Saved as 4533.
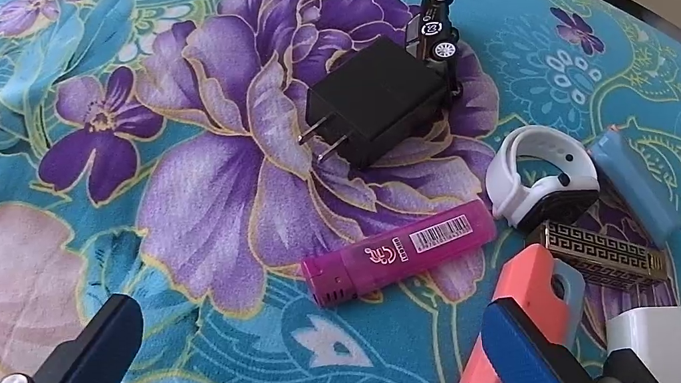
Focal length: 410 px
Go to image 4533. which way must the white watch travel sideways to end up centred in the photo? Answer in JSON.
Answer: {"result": "left"}
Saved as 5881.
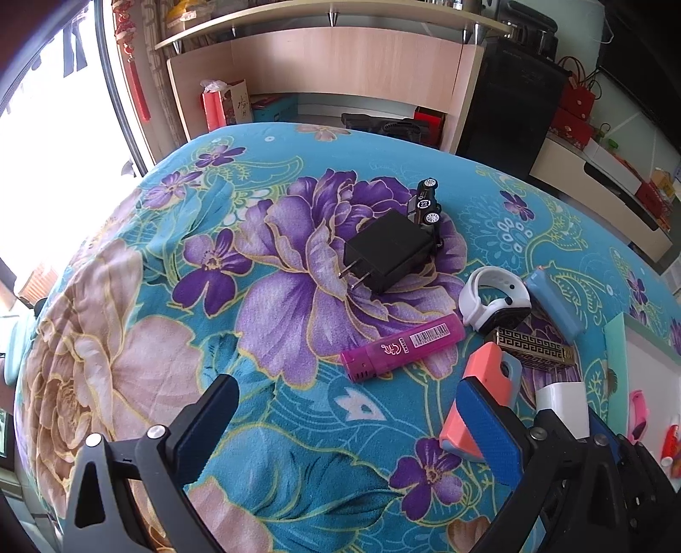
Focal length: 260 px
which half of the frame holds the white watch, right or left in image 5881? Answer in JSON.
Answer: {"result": "right"}
